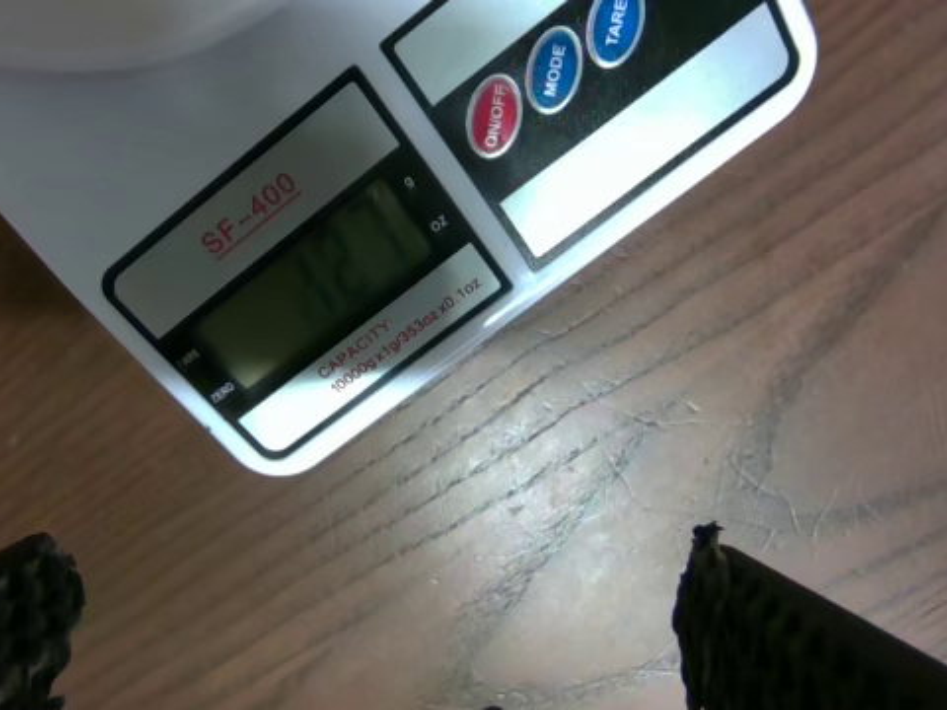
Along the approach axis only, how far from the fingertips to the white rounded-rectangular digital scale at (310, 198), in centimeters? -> 6.0 cm
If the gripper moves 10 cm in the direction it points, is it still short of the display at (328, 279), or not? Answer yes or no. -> no
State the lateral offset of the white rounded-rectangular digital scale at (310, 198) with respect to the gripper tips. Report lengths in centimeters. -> left: 1.4 cm
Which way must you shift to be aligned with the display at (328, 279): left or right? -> left
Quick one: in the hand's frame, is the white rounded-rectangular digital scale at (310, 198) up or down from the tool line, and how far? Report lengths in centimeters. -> up: 4.4 cm
